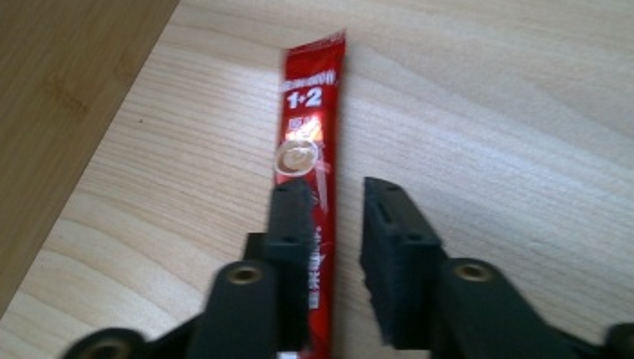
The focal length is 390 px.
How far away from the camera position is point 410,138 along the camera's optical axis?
140mm

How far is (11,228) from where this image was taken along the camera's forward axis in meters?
0.143

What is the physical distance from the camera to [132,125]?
0.166m

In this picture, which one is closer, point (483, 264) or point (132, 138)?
point (483, 264)

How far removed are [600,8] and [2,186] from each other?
221mm

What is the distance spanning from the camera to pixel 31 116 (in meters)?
0.137

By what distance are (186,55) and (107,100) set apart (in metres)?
0.039

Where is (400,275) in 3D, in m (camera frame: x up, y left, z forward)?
(-0.018, -0.015, 0.074)

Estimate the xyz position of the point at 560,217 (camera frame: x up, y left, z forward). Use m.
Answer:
(-0.012, -0.075, 0.123)

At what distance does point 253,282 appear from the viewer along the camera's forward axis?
2.63 inches

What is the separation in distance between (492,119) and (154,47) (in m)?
0.146

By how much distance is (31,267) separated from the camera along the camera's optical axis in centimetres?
15.5

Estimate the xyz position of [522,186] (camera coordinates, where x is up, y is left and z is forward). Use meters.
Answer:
(-0.002, -0.066, 0.128)

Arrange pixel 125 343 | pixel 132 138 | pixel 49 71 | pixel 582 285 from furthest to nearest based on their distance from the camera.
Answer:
pixel 132 138 > pixel 49 71 > pixel 582 285 > pixel 125 343

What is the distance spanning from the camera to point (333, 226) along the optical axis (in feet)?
0.439

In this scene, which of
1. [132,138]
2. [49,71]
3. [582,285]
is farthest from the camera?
[132,138]

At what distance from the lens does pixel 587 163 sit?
0.415ft

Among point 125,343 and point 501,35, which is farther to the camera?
point 501,35

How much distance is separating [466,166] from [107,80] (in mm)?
146

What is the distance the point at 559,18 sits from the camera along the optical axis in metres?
0.142

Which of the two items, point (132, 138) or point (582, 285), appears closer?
point (582, 285)

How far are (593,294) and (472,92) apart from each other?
0.073 m

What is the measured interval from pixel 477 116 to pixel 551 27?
4.3 centimetres
